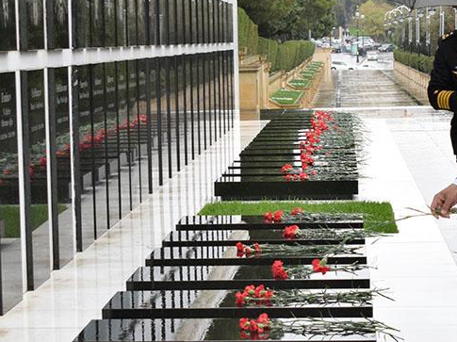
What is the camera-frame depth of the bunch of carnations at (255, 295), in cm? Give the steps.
Opposite edges: (234, 296), (275, 294)
Physical size across the view ≈ 22.4 cm
Apparent size = √((275 − 234)² + (296 − 294)²) = 41 px
Focal length ≈ 1370 px
Depth = focal length × physical size / apparent size = 1370 × 22.4 / 41 = 748.5 cm
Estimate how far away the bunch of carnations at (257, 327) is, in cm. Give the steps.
Opposite edges: (238, 325), (272, 325)
Physical size across the view ≈ 16.4 cm
Apparent size = 272 − 238 = 34 px
Depth = focal length × physical size / apparent size = 1370 × 16.4 / 34 = 660.8 cm
